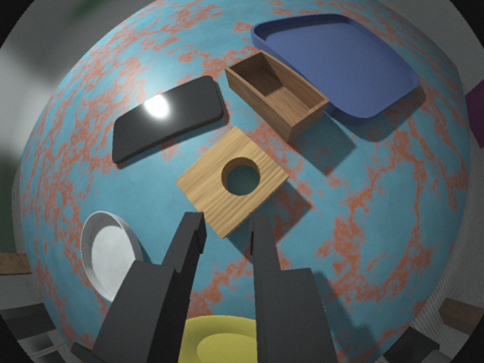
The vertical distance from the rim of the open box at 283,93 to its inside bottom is 29 millimetres.
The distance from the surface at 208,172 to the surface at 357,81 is 227 millimetres.
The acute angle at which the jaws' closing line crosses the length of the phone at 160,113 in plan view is 17°.
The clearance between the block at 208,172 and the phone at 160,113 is 30 millimetres.
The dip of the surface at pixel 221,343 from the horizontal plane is 0°.
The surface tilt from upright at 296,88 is 0°.
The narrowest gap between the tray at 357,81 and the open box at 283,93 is 12 millimetres.
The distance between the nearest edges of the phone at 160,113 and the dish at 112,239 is 61 millimetres.
